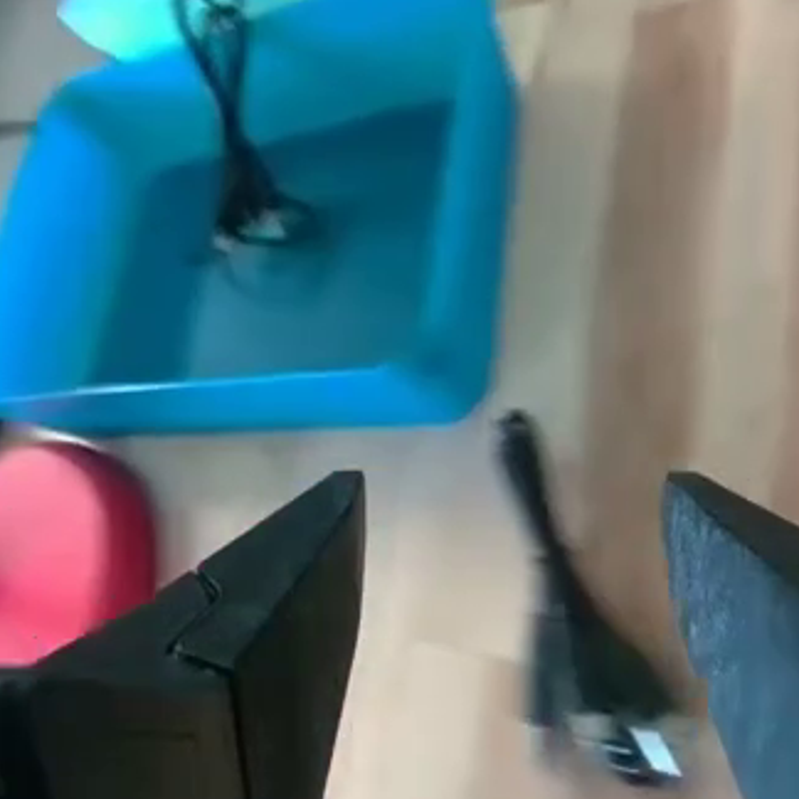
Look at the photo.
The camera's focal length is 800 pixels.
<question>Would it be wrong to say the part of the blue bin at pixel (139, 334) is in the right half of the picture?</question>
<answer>yes</answer>
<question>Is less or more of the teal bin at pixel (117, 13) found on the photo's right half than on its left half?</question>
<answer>less</answer>
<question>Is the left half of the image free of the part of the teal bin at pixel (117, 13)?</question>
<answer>no</answer>
